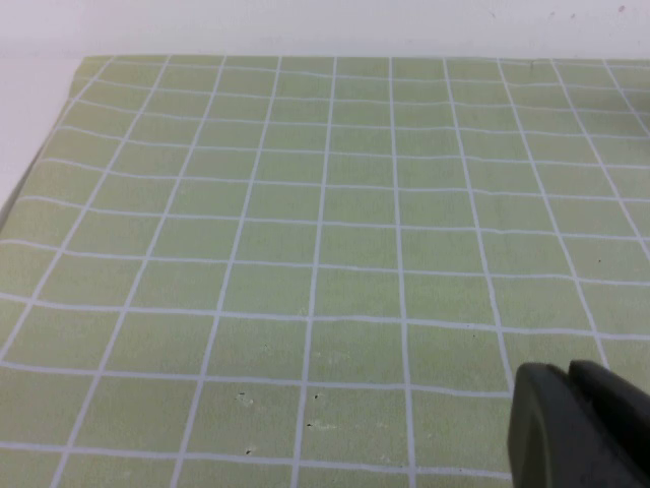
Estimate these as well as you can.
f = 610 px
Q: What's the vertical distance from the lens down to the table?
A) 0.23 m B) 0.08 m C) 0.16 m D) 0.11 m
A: A
